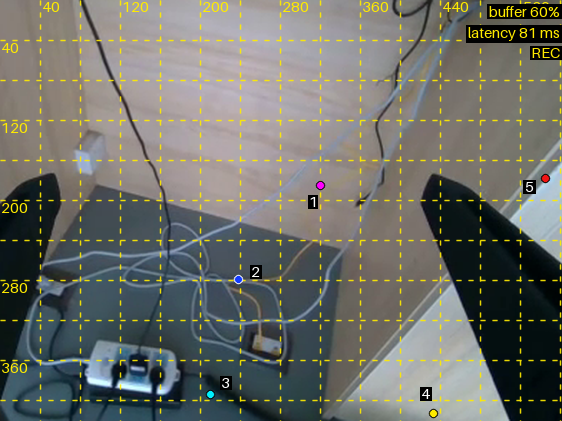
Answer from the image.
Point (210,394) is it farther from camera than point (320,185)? No
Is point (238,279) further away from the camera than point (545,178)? Yes
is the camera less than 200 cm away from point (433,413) Yes
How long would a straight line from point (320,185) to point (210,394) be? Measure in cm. 55.0
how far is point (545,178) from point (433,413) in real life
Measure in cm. 59.6
